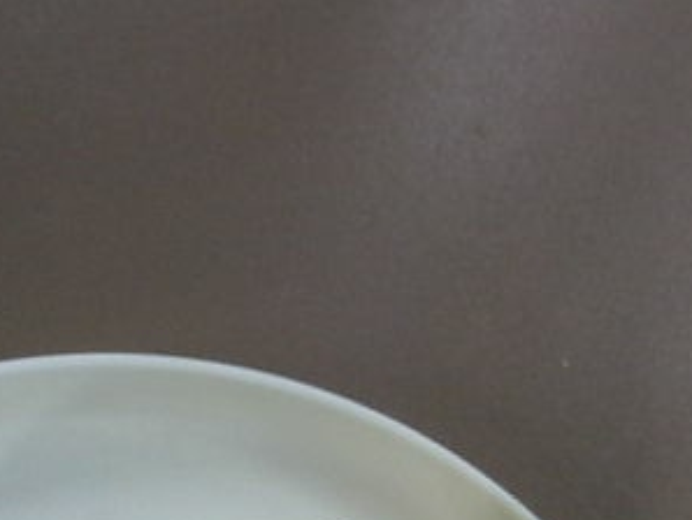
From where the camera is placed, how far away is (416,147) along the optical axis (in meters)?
0.18

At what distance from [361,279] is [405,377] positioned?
1.7 cm

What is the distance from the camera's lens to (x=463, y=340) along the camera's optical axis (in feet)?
0.58

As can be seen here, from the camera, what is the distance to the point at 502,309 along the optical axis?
0.587 ft

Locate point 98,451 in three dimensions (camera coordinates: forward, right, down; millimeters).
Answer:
(157, -36, 28)

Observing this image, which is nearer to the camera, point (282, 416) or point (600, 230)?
point (282, 416)

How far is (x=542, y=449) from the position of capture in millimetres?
176

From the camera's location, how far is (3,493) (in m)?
0.15

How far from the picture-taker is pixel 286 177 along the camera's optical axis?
0.18 metres

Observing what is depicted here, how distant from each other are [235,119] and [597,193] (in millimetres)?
62

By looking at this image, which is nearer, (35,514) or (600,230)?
(35,514)

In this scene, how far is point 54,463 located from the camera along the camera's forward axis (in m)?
0.16

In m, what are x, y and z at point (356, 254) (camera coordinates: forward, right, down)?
(0.176, 0.002, -0.001)

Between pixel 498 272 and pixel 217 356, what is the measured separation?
0.05m

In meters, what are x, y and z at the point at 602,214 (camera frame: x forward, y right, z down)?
(0.184, 0.043, -0.008)

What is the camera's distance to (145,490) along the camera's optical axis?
15.9cm

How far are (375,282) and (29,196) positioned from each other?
5.7 cm

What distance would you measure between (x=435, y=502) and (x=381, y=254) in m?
0.04

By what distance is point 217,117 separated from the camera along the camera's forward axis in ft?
0.58

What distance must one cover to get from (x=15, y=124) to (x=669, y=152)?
0.357 feet
